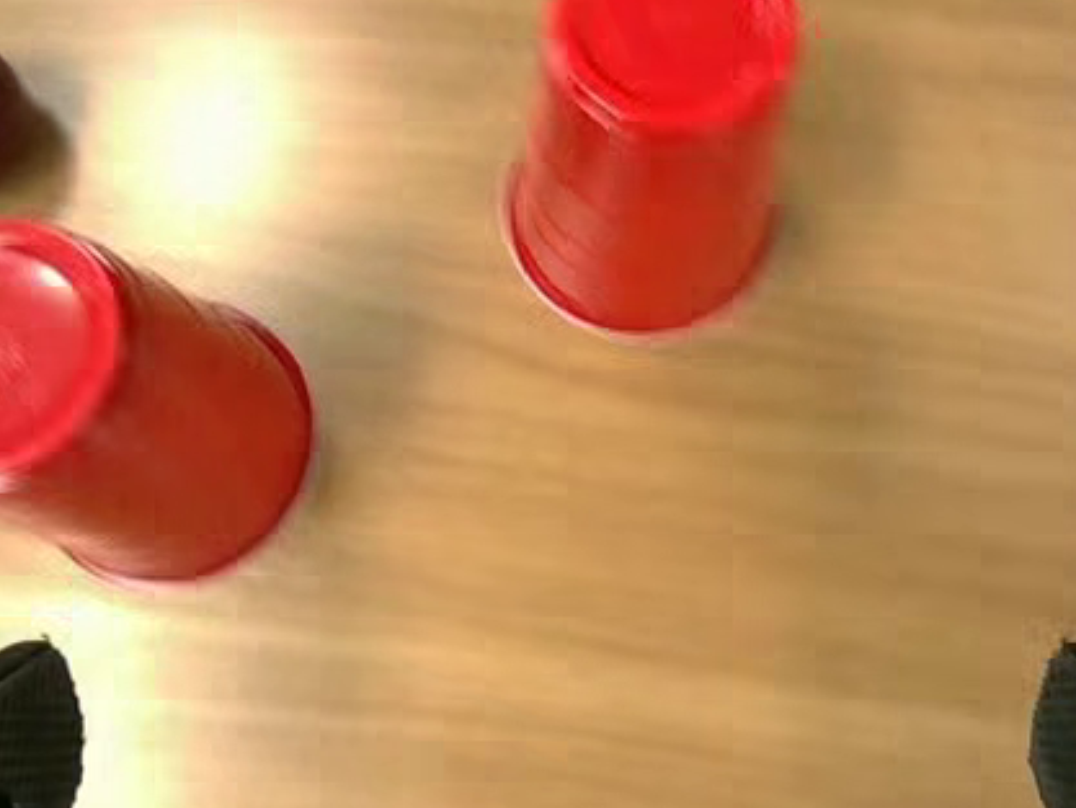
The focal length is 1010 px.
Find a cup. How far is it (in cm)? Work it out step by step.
Pixel: (37, 378)
Opposite edges: (24, 516), (146, 271)
Size in the image = √((146 − 24)² + (516 − 271)²) = 274 px
True size ≈ 6.4 cm
Distance from the camera = focal length × true size ÷ size in the image = 1010 × 6.4 ÷ 274 = 23.6 cm
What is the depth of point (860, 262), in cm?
34.9
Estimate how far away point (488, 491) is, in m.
0.327
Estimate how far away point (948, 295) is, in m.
0.345
